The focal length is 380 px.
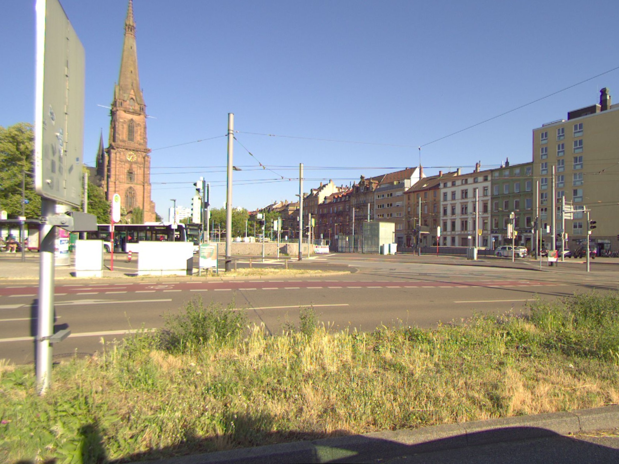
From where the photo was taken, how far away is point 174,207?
109 feet

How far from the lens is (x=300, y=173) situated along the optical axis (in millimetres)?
29137

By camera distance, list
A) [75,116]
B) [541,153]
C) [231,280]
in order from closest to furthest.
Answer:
[75,116] < [231,280] < [541,153]

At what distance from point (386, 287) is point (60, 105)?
9.79 meters

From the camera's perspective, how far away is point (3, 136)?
218 feet

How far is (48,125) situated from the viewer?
3.25m

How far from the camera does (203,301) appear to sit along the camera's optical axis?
913cm

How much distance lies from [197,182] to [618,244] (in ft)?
176

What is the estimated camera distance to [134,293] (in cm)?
995

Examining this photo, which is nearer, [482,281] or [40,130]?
[40,130]

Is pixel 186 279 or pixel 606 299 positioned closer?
pixel 606 299

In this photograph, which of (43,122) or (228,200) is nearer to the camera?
(43,122)

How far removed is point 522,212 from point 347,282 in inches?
2779

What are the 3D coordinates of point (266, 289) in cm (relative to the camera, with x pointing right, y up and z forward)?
(-120, -158, 1096)

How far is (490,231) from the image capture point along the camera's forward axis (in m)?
77.3

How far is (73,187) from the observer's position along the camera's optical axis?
13.1ft

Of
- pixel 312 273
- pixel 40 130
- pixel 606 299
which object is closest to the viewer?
pixel 40 130

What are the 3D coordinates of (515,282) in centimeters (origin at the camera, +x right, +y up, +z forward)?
(781, -186, 1393)

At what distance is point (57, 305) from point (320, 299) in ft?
18.3

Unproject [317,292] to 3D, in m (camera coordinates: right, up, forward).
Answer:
(0.24, -1.60, 10.48)

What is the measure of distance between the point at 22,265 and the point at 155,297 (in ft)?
40.7

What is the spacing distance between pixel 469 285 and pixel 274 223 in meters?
20.2

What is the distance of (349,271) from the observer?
704 inches
